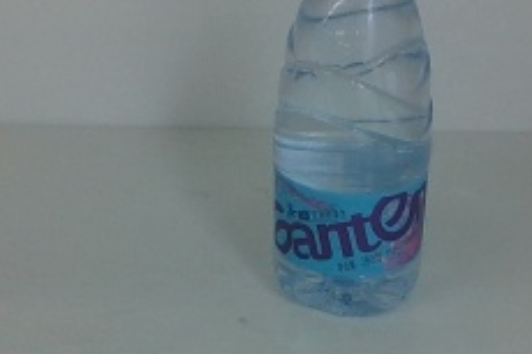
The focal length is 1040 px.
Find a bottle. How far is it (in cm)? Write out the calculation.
Position in the image: (350, 137)
Endpoints: (278, 100), (430, 109)
Span in pixels = √((430 - 278)² + (109 - 100)²) = 152 px
Actual span ≈ 6.2 cm
Depth = focal length · actual span / span in pixels = 1040 · 6.2 / 152 = 42.4 cm
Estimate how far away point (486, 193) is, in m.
0.57
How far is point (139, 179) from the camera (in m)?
0.59
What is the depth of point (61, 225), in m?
0.54
